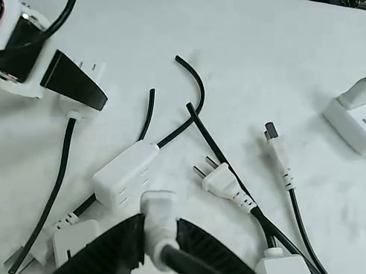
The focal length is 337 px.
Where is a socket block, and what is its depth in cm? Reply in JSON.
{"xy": [124, 174], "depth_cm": 22.1}
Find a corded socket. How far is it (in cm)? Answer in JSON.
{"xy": [361, 122], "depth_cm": 25.2}
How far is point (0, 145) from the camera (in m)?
0.280
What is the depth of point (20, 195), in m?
0.254
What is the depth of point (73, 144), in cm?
27.2
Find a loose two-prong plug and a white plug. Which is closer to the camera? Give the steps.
Loose two-prong plug: at (223, 182), depth ≈ 23.8 cm
White plug: at (158, 222), depth ≈ 12.1 cm
Compare the depths: 12.1 < 23.8
Closer: white plug
